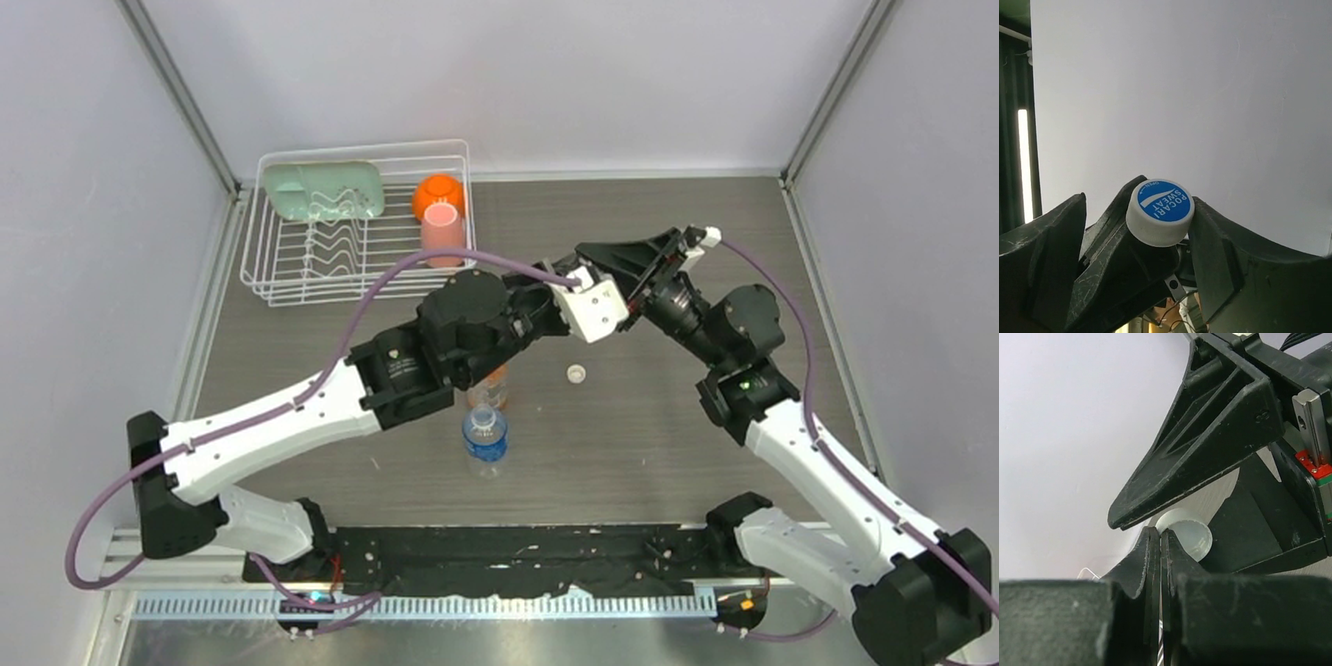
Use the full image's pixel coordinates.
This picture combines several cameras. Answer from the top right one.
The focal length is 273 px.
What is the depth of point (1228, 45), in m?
0.720
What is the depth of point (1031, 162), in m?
1.350
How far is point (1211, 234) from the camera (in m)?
0.093
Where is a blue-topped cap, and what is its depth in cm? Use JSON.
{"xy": [1160, 211], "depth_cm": 12.7}
